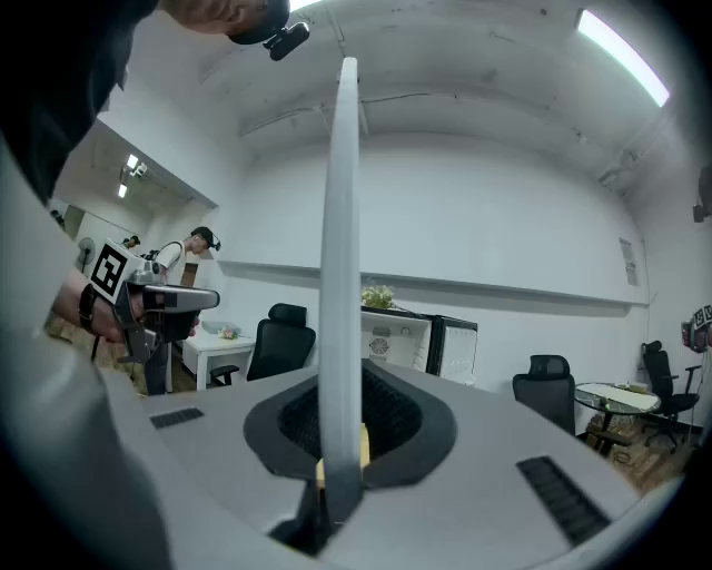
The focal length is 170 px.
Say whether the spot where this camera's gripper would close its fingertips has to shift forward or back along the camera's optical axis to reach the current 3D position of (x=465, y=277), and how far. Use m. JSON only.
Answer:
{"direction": "forward", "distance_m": 0.934}

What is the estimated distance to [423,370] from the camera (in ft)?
1.860

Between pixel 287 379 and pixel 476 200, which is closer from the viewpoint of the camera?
pixel 287 379

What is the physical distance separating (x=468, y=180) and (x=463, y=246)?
65.7 centimetres

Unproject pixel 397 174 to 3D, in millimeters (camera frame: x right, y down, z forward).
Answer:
(365, -964, 1346)

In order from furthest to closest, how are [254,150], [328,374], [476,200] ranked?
[254,150] > [476,200] > [328,374]

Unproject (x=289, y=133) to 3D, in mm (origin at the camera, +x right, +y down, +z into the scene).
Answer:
(-839, -1847, 1609)

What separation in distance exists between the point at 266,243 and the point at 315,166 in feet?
3.213

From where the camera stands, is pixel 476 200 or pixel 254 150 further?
pixel 254 150

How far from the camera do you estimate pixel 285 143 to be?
1.757 meters

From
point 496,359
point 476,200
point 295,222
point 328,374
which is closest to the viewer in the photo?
point 328,374

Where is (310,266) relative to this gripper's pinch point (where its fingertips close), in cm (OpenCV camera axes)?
(-36.3, -17.0, 120.7)

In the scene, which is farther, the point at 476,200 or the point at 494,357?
the point at 476,200

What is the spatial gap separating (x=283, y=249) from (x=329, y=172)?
149.7 centimetres

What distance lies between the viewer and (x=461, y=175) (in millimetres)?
1200

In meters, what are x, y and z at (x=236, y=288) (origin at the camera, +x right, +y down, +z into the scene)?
(-1.304, 0.083, 1.590)

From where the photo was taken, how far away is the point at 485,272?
101.1cm

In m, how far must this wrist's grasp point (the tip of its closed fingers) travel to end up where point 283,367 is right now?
1.297

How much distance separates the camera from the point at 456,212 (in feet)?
3.771

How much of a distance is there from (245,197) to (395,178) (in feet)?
5.910

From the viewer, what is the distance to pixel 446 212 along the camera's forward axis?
1.169 meters

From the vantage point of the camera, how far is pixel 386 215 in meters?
1.279

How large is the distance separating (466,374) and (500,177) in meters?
1.650

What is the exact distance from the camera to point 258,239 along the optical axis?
151.9 cm

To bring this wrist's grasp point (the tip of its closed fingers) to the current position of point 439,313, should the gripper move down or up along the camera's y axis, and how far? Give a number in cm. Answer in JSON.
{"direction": "down", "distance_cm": 17.7}

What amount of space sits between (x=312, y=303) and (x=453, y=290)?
43.63 inches

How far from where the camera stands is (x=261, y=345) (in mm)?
1190
